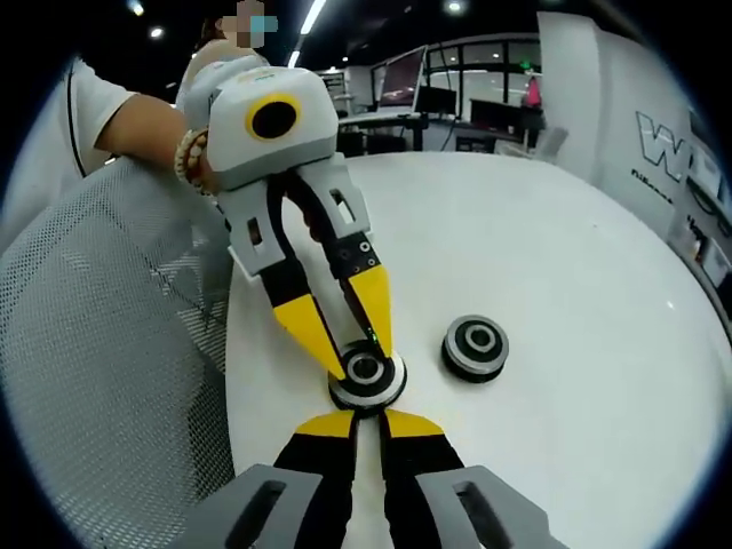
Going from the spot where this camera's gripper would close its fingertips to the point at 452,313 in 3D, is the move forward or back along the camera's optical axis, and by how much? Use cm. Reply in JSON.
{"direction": "forward", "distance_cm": 5.3}

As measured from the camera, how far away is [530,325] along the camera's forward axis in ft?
0.54

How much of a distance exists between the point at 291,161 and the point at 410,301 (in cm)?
13.2

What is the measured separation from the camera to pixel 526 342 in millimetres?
153

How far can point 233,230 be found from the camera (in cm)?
11.9

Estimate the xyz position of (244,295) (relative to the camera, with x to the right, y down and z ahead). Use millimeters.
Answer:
(-114, 4, 200)

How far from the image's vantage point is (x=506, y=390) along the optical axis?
12.9 centimetres

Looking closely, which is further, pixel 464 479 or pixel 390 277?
pixel 390 277

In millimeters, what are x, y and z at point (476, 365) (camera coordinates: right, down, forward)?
(61, 43, 126)

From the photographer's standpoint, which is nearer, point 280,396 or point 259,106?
point 259,106

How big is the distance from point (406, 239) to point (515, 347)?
0.16 m

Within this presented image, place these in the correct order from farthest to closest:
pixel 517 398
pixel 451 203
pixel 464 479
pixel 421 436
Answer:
1. pixel 451 203
2. pixel 517 398
3. pixel 421 436
4. pixel 464 479

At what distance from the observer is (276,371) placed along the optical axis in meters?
0.15

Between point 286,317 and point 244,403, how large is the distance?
0.07m

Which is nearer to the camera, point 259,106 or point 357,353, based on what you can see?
point 259,106

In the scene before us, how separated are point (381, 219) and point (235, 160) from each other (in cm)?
21.0

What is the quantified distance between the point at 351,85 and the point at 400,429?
5.36 metres

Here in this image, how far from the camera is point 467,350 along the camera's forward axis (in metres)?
0.13

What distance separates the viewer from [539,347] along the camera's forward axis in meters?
0.15

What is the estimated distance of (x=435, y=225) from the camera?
0.28 m

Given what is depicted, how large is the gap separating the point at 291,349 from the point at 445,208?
271mm

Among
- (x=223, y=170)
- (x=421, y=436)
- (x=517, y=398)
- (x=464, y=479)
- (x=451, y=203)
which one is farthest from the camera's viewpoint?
(x=451, y=203)

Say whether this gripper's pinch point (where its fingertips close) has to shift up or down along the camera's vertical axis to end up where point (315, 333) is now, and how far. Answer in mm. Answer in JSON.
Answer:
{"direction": "up", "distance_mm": 41}

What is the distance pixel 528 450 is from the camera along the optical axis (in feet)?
0.32

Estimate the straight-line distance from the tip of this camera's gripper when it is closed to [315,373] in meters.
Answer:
0.04

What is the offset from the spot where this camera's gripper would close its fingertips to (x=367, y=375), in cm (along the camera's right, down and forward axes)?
(-0.5, -1.6, 0.1)

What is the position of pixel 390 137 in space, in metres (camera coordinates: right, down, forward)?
(0.205, -1.519, 2.049)
